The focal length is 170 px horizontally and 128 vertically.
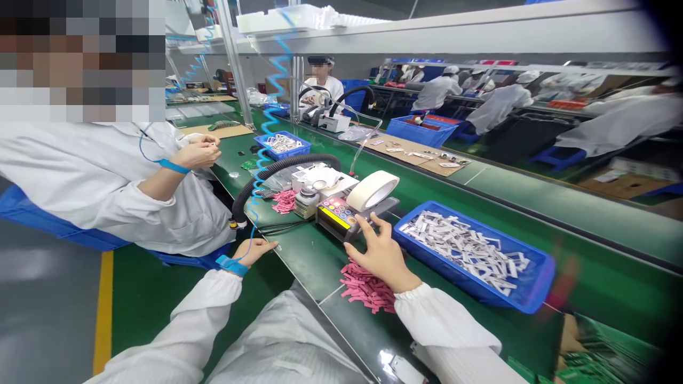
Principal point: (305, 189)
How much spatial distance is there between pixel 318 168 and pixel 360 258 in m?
0.310

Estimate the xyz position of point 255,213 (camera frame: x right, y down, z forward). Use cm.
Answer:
(-14.9, 9.4, 50.0)

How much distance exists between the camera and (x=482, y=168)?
800mm

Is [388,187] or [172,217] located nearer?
[388,187]

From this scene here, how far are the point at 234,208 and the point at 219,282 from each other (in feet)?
0.717

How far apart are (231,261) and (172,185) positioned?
30.9 cm

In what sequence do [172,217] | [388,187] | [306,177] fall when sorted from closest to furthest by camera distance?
1. [388,187]
2. [306,177]
3. [172,217]

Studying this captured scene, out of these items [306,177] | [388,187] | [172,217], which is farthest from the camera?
[172,217]

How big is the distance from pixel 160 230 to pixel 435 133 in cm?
227.9

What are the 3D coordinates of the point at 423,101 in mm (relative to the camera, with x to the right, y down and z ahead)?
(2144, -2108, 2988)

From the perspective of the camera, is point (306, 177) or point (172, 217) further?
point (172, 217)

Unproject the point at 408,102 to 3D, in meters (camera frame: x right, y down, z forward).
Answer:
(2.844, -3.178, 4.563)

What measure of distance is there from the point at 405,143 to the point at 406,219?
78.8cm

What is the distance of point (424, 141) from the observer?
1814 mm

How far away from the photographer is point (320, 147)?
4.244 ft

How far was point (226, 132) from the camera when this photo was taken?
1040 mm

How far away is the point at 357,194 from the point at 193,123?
142.3 cm

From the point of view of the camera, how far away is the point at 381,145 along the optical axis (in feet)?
2.971

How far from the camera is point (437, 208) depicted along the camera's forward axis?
1.472ft

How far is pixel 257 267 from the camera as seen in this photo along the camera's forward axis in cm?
102.0

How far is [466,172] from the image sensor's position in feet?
2.480

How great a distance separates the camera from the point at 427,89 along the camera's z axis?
9.577 feet
